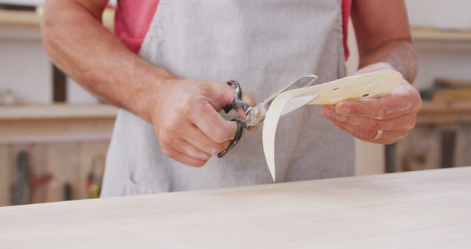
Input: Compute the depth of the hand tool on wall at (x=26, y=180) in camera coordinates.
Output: I'd estimate 219.4 cm.
